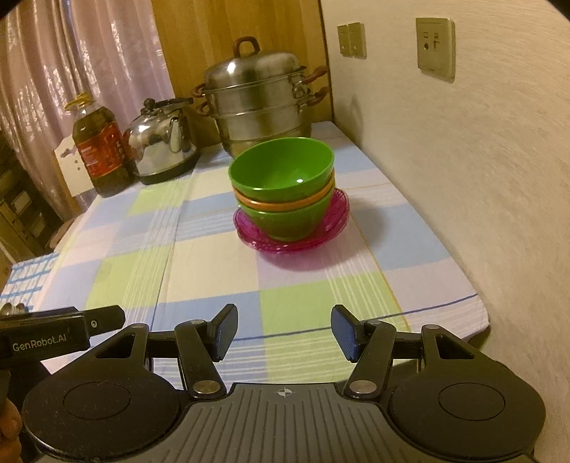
Query: At what distance from the camera does pixel [479, 290] appear?
Result: about 29.5 cm
Query: Compute the norm of the vector from pixel [479, 290] to pixel [264, 411].
Result: about 37.4 cm
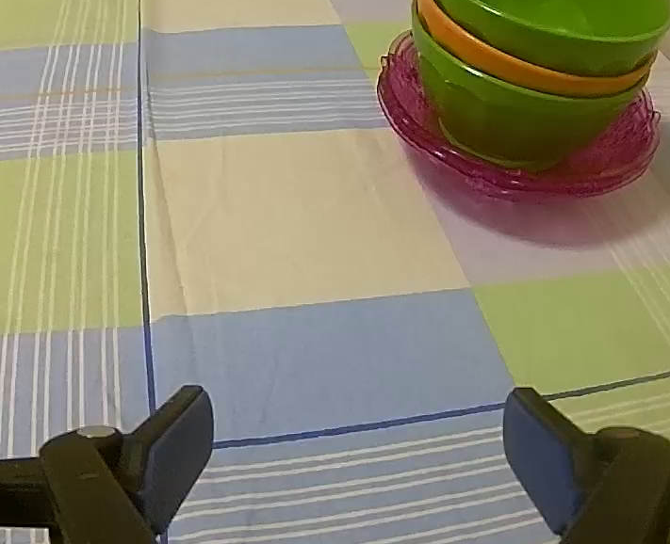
Query: At what distance from the camera does pixel [331, 313] appear?
Result: about 35.9 cm
Query: Compute the norm of the vector from pixel [220, 539] to pixel [645, 525].
Result: about 23.7 cm
